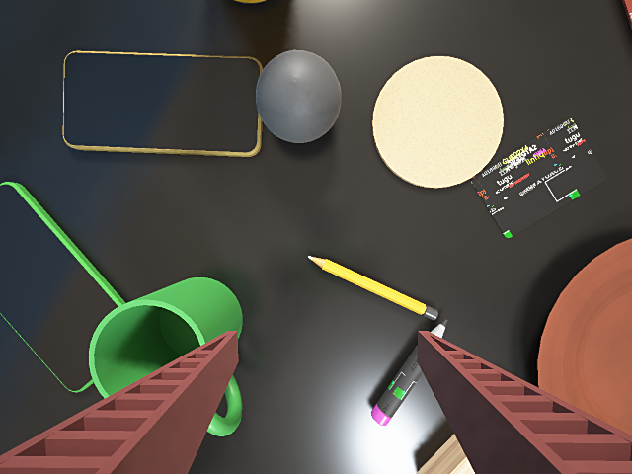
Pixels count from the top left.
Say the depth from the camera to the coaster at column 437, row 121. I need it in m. 0.237 metres
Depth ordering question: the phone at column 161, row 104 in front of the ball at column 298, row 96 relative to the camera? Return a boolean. false
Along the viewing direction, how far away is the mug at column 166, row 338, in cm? 24.8 centimetres
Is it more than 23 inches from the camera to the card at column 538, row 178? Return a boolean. false
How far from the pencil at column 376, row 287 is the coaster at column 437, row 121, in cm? 13.1 centimetres
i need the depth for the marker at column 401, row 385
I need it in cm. 23.6 centimetres
